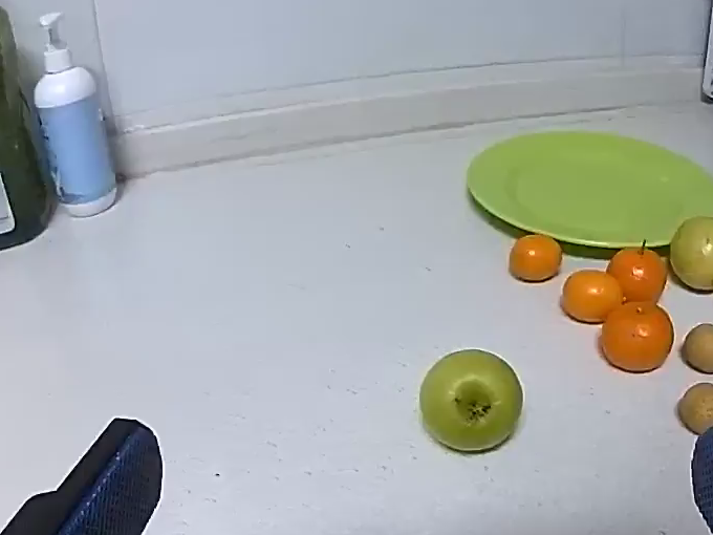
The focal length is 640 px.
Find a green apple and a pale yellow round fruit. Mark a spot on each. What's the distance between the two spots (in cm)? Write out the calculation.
Green apple: at (472, 392), depth: about 29.3 cm
Pale yellow round fruit: at (705, 407), depth: about 30.2 cm
Gap in the image plane: about 12.3 cm
Depth gap = 30.2 - 29.3 = 0.9 cm
Straight-line distance = sqrt(gap in the image plane^2 + depth gap^2) = sqrt(12.3^2 + 0.9^2) = 12.3 cm
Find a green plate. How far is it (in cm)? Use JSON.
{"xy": [593, 189], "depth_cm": 55.3}
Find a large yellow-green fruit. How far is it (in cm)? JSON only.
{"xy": [705, 245], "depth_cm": 40.3}
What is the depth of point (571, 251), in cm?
47.2
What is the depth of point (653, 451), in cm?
30.2
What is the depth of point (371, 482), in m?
0.29
